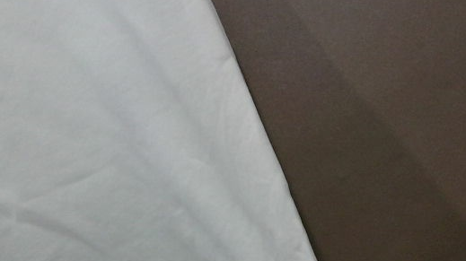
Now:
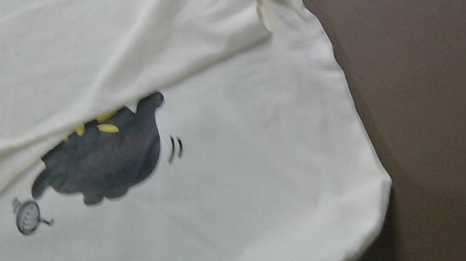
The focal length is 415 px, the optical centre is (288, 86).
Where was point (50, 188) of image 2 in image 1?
out of view
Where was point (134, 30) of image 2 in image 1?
out of view
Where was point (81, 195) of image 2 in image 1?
out of view
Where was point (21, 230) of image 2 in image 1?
out of view
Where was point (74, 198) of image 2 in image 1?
out of view
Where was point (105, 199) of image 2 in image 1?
out of view
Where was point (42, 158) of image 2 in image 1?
out of view
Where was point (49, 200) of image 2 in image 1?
out of view
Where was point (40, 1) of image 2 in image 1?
out of view
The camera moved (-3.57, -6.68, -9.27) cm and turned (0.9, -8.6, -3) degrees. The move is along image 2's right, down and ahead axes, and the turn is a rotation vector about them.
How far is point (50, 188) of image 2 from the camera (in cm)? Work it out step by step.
In image 1: out of view, so can't triangulate
Depth by eye ≈ 38.1 cm
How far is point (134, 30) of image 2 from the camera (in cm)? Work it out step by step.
In image 1: out of view, so can't triangulate
Depth by eye ≈ 37.9 cm
